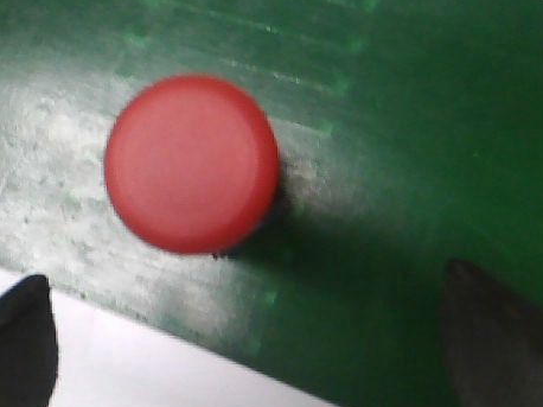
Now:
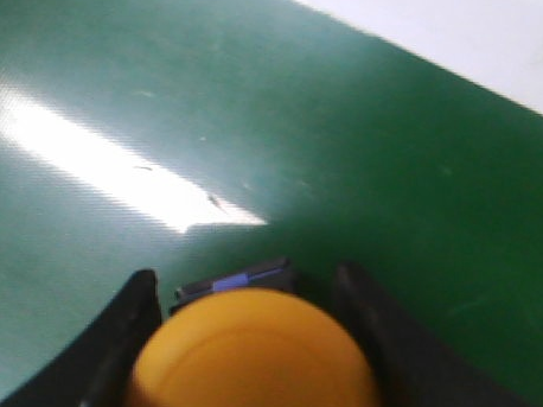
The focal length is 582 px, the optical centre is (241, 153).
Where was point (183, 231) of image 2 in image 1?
hidden
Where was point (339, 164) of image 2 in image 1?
[333, 57]
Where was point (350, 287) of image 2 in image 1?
on the gripper
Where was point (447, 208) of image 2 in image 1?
[432, 83]
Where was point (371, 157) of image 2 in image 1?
[361, 47]
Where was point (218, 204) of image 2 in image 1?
hidden
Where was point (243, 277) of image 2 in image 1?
hidden
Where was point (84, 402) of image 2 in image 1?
on the gripper
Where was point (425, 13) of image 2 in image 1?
out of view
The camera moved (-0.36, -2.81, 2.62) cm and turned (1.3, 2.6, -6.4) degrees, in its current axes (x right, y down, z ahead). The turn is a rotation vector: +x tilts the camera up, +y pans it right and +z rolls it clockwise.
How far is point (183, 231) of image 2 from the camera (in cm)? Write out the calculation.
Match in image 1: hidden, so can't triangulate
Estimated depth ~ 17.3 cm
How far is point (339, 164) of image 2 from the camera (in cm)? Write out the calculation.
Match in image 1: (333, 57)
Lens distortion: small
With the camera's turn undone = (333, 57) rotated by (-1.3, -2.6, 6.4) degrees = (315, 80)
Parallax in y = 80 - 164 = -84 px
Pixels from centre = 80 - 153 = -73 px
Depth = (focal length * move down - pixels from centre * move ahead) / parallax = (582 * (-2.81) - (-73) * 2.62) / (-84) = (-1635.42 - (-191.26)) / (-84) = -1444.16 / (-84) = 17.2 cm
